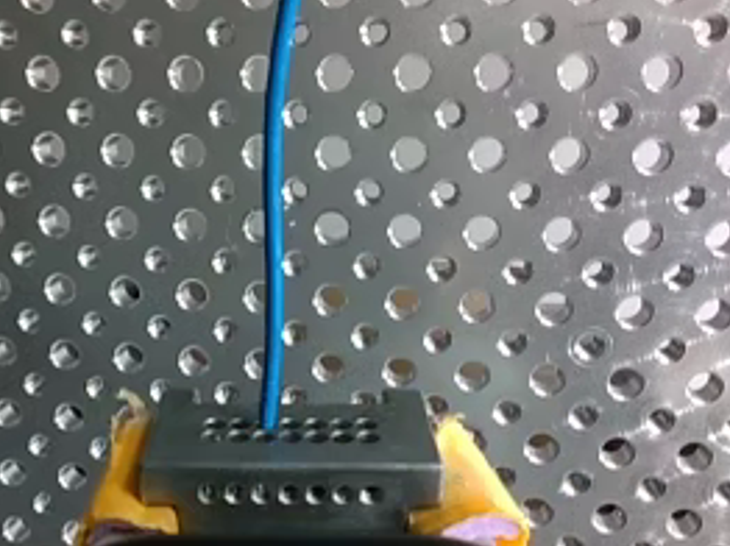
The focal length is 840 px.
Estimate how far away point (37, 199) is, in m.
0.241
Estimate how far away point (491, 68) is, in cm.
21.2
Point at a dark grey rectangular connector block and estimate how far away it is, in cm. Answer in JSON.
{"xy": [332, 474], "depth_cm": 11.5}
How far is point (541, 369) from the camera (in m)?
0.233
